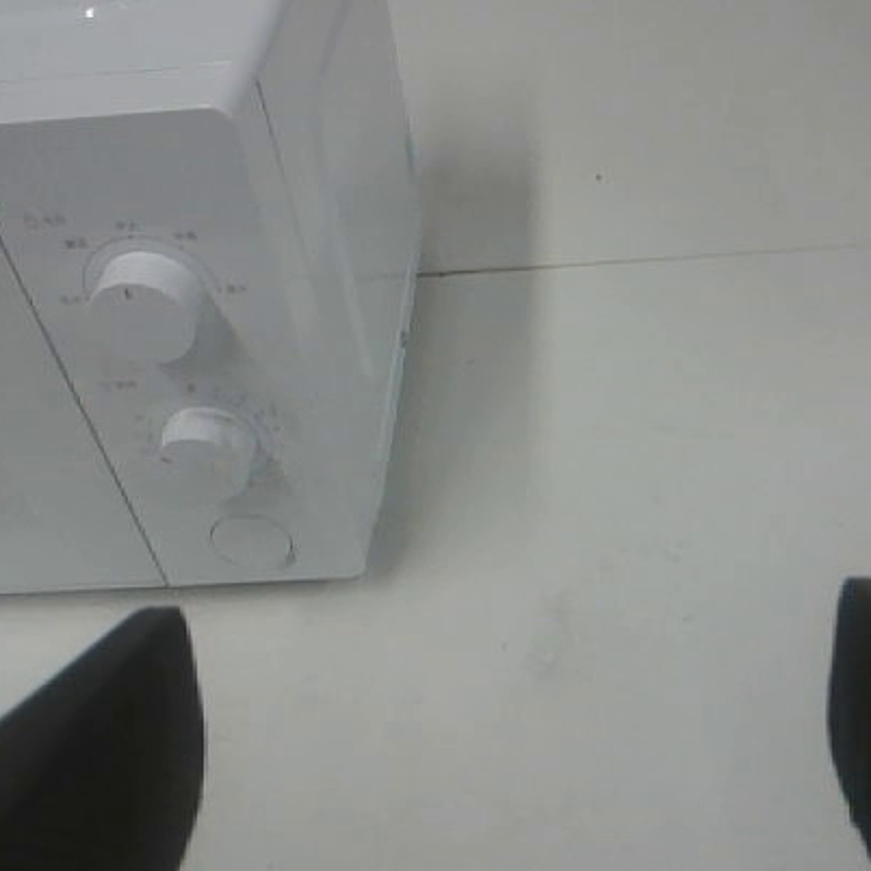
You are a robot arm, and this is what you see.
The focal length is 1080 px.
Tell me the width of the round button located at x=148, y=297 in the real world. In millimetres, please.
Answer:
35 millimeters.
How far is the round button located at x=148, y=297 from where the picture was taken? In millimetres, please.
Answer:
365 millimeters.
